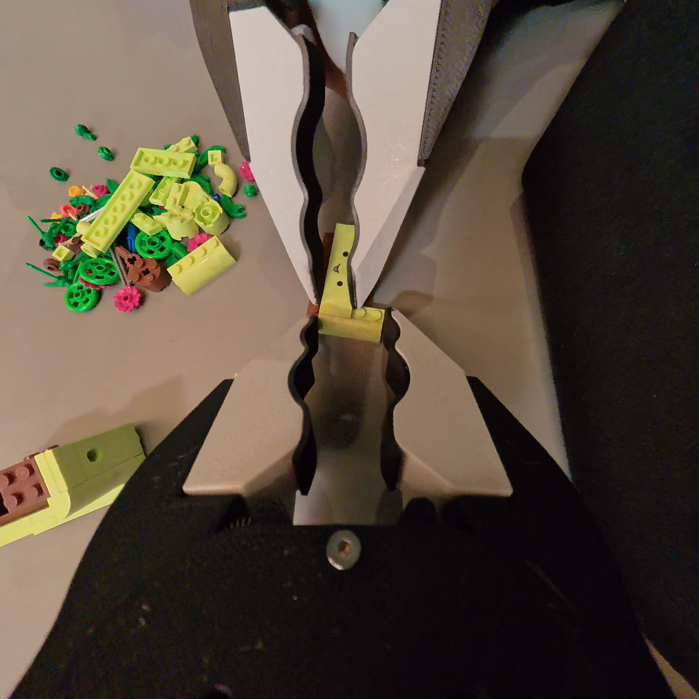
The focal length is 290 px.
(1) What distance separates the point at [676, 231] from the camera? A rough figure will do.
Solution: ~0.10 meters.
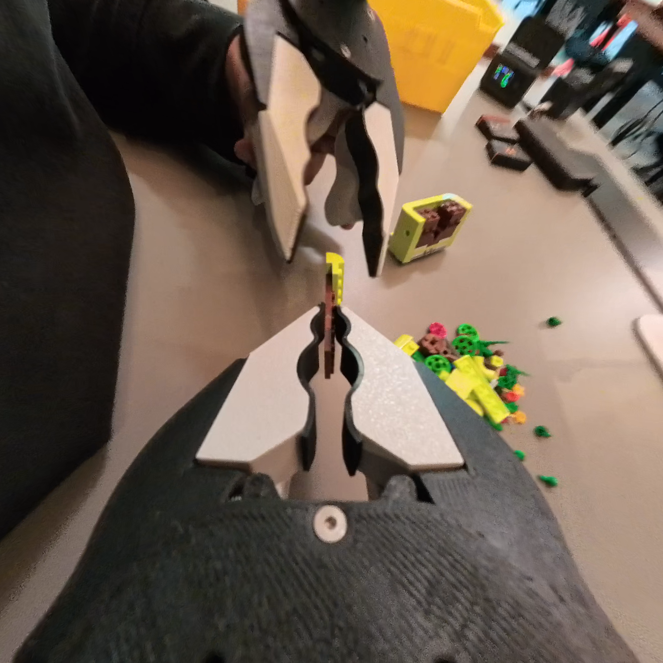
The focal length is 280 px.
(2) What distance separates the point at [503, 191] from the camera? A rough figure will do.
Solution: ~0.35 meters.
